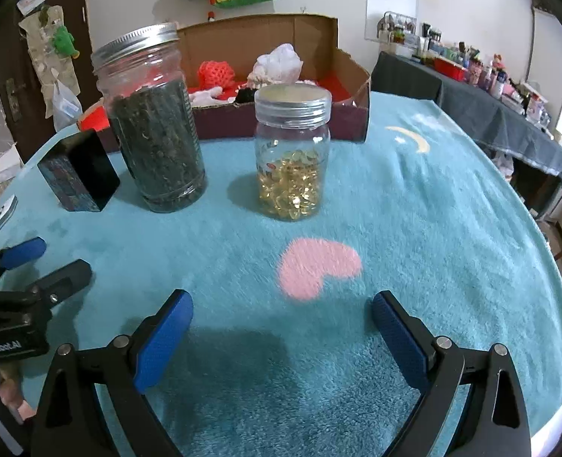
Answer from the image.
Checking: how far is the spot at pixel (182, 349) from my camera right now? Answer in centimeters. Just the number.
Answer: 9.6
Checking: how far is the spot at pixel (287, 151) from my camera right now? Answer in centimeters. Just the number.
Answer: 11.6
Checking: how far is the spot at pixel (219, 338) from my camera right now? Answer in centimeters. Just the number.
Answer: 10.1
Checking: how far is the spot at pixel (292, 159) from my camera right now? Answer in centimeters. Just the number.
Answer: 11.9
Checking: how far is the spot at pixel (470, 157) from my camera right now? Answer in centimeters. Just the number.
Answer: 21.5
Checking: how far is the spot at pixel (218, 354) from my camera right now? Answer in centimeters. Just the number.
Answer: 9.5
